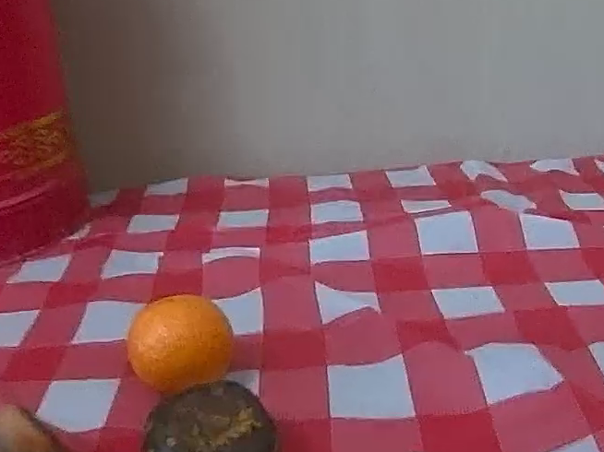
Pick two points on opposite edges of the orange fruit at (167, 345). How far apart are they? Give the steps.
Real size: about 3.8 cm
Edges: (129, 358), (229, 326)
Size in pixels = sqrt((229 - 129)^2 + (358 - 326)^2) = 105 px
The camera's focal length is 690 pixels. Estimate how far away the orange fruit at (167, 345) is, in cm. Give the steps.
Distance = focal length * real size / size in pixels = 690 * 3.8 / 105 = 25.0 cm
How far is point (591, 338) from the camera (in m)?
0.26
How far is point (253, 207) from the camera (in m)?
0.43
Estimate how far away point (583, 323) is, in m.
0.27
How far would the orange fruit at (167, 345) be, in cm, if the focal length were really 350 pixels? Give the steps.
Distance = focal length * real size / size in pixels = 350 * 3.8 / 105 = 12.7 cm
